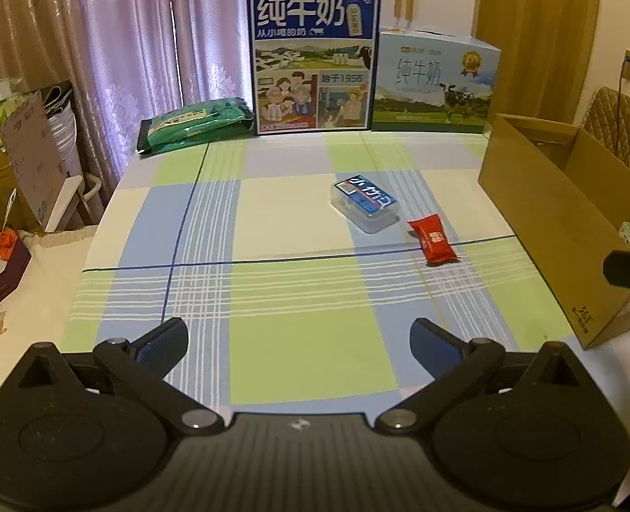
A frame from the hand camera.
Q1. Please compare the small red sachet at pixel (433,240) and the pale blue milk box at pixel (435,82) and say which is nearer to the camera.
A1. The small red sachet

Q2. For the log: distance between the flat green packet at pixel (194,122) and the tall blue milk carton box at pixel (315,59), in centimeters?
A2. 24.0 cm

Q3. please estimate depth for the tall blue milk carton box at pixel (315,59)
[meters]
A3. 0.514 m

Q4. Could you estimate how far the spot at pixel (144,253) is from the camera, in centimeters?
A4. 38.5 cm

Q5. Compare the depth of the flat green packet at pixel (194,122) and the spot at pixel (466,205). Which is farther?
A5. The flat green packet at pixel (194,122)

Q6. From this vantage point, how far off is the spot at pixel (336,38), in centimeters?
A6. 49.0 cm

